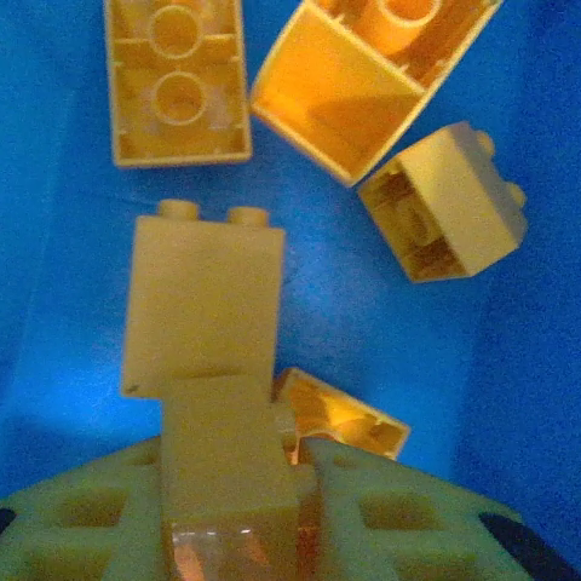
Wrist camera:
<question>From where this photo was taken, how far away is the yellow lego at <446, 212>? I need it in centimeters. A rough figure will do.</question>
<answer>11 centimeters.</answer>
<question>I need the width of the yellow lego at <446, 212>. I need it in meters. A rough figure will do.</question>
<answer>0.03 meters.</answer>
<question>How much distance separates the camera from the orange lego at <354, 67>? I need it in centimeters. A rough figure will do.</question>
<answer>10 centimeters.</answer>
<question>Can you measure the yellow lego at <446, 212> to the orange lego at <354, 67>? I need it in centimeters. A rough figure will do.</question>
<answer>4 centimeters.</answer>
